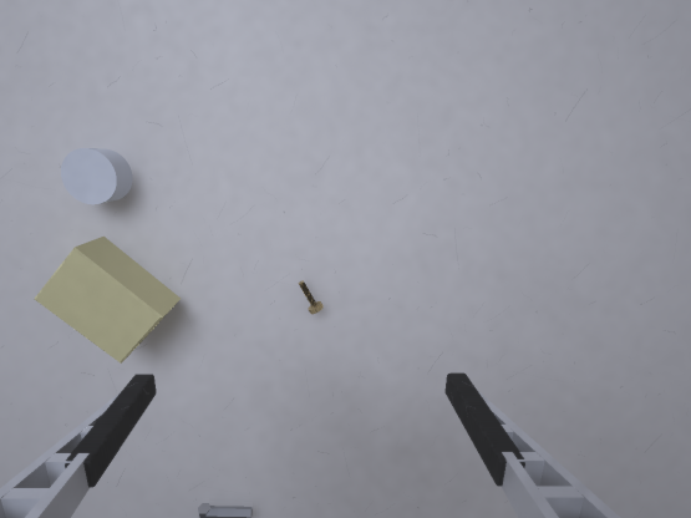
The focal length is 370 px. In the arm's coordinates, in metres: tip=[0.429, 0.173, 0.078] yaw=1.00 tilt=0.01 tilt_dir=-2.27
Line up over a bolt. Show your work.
Bolt: at (314, 304)
Where the gripper would land: (308, 281)
Error right in the picture ≈ 0.004 m
Error up in the picture ≈ -0.013 m
Picture right, in the arm's axes = (cos(yaw), sin(yaw)) = (cos(1.00), sin(1.00)) = (0.540, 0.841)
Picture up, in the arm's axes = (-sin(yaw), cos(yaw)) = (-0.841, 0.540)
Move = error right × picture right + error up × picture up = 0.004 × (0.540, 0.841) + (-0.013) × (-0.841, 0.540) = (0.013, -0.004) m
Target = tip + move = (0.429, 0.173) + (0.013, -0.004) = (0.442, 0.169) m
Length of the move = √(0.013² + (-0.004)²) = 0.014 m
Lined up before the move (within 0.02 m)? 0.014 < 0.02, so yes
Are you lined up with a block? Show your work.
Block: at (107, 296)
Where the gripper would land: (308, 281)
Error right in the picture ≈ -0.110 m
Error up in the picture ≈ 0.002 m
Picture right, in the arm's axes = (cos(yaw), sin(yaw)) = (cos(1.00), sin(1.00)) = (0.540, 0.841)
Picture up, in the arm's axes = (-sin(yaw), cos(yaw)) = (-0.841, 0.540)
Move = error right × picture right + error up × picture up = -0.110 × (0.540, 0.841) + 0.002 × (-0.841, 0.540) = (-0.061, -0.091) m
Target = tip + move = (0.429, 0.173) + (-0.061, -0.091) = (0.368, 0.082) m
Length of the move = √((-0.061)² + (-0.091)²) = 0.110 m
Lined up (within 0.02 m)? 0.110 ≥ 0.02, so no
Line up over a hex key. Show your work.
Hex key: at (222, 514)
Where the gripper would land: (308, 281)
Error right in the picture ≈ -0.065 m
Error up in the picture ≈ -0.181 m
Picture right, in the arm's axes = (cos(yaw), sin(yaw)) = (cos(1.00), sin(1.00)) = (0.540, 0.841)
Picture up, in the arm's axes = (-sin(yaw), cos(yaw)) = (-0.841, 0.540)
Move = error right × picture right + error up × picture up = -0.065 × (0.540, 0.841) + (-0.181) × (-0.841, 0.540) = (0.117, -0.152) m
Target = tip + move = (0.429, 0.173) + (0.117, -0.152) = (0.546, 0.021) m
Length of the move = √(0.117² + (-0.152)²) = 0.192 m
Lined up before the move (within 0.02 m)? 0.192 ≥ 0.02, so no
